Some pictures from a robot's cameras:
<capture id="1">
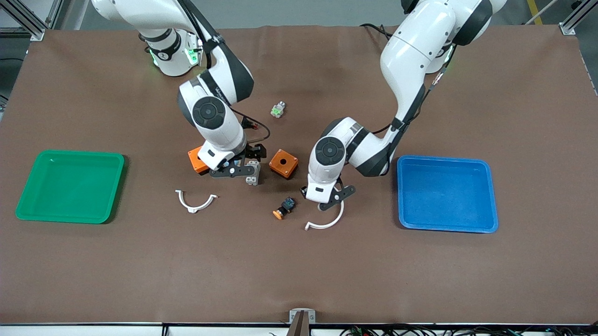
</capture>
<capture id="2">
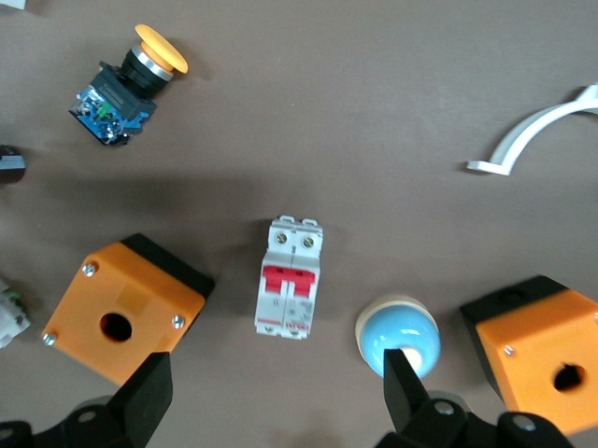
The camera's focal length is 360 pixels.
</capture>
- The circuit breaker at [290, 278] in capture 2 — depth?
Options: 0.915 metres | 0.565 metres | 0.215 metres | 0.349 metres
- 0.215 metres
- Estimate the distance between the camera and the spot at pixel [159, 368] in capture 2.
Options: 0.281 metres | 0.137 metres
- 0.137 metres
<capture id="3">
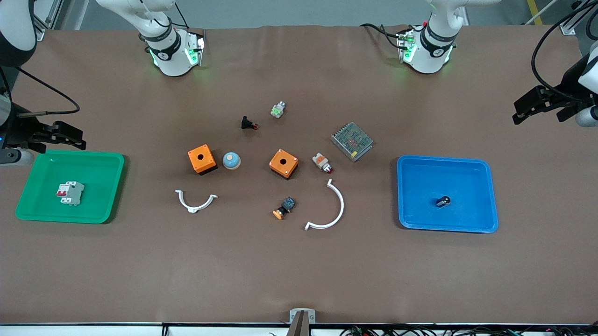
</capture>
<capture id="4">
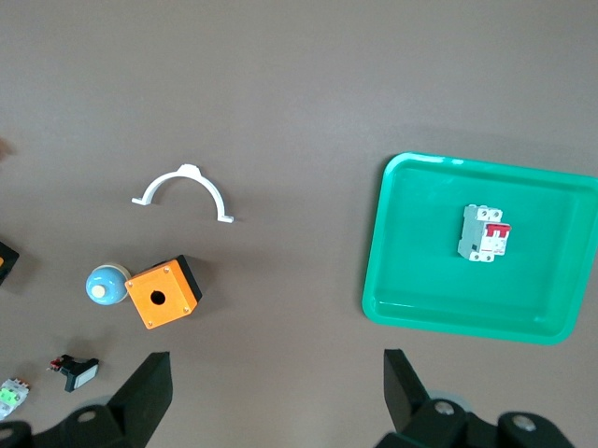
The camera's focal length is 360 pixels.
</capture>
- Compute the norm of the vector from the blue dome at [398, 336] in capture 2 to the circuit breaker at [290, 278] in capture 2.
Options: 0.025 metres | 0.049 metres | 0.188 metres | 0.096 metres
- 0.096 metres
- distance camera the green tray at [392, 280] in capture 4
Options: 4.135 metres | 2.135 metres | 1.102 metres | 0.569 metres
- 0.569 metres
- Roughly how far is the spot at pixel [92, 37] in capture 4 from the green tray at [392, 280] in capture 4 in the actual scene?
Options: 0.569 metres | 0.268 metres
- 0.569 metres
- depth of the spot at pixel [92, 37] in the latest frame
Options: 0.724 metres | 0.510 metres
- 0.510 metres
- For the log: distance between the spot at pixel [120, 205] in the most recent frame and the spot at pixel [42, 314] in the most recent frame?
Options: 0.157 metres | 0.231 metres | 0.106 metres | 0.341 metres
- 0.231 metres
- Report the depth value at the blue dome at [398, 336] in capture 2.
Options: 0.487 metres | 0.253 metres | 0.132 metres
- 0.253 metres
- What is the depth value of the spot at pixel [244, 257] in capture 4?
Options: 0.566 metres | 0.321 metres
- 0.566 metres
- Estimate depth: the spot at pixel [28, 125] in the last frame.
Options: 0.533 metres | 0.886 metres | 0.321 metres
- 0.533 metres
